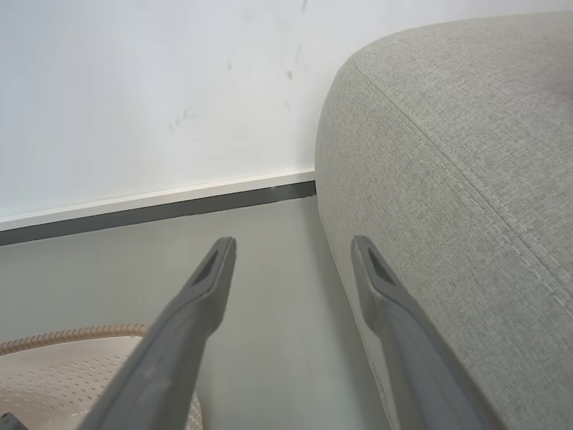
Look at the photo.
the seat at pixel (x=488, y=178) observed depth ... 142 millimeters
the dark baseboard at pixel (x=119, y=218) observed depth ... 597 millimeters
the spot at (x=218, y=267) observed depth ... 91 millimeters
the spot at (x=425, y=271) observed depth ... 158 millimeters
